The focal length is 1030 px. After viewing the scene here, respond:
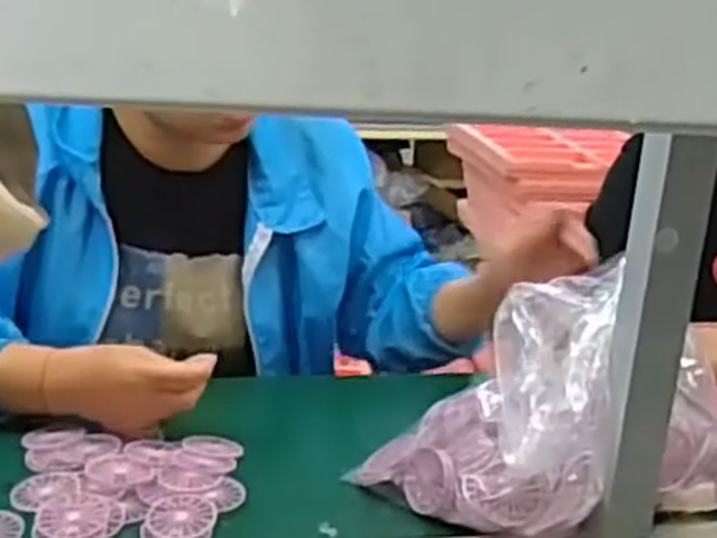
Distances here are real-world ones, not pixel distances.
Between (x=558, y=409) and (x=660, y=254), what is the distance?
5.39 inches

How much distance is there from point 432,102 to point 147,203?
0.83m

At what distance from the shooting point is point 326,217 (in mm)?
1061

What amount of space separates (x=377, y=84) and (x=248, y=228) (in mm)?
849

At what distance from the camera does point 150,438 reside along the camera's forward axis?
34.63 inches

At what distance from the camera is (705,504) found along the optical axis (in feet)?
2.88

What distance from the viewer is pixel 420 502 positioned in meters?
0.81

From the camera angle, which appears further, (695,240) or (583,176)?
(583,176)

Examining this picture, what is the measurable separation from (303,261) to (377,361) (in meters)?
0.16

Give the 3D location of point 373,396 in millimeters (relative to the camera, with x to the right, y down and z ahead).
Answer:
(17, 147, 1190)

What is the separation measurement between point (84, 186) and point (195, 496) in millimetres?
332

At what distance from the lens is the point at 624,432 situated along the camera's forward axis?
2.424 feet

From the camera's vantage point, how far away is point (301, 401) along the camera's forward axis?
112.9 cm

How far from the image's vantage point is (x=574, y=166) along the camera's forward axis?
1607 millimetres

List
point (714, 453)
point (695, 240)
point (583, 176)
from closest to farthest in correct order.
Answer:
1. point (695, 240)
2. point (714, 453)
3. point (583, 176)

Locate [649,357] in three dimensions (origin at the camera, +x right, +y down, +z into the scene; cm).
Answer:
(20.3, 6.2, 71.5)

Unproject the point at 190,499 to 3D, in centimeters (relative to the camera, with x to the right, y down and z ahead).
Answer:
(-12.8, 17.6, 79.3)

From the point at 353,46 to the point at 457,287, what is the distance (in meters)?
0.90

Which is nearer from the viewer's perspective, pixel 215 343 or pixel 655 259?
pixel 655 259

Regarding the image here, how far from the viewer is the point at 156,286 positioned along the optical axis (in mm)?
1017

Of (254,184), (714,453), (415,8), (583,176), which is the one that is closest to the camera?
(415,8)

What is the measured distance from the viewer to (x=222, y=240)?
1.05m

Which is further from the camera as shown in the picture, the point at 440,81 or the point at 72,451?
the point at 72,451
